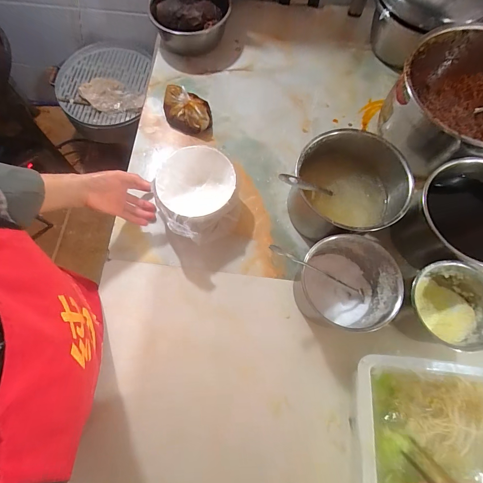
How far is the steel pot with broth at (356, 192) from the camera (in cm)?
55.8
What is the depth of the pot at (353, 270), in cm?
50.9
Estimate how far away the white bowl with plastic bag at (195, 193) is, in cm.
58.3
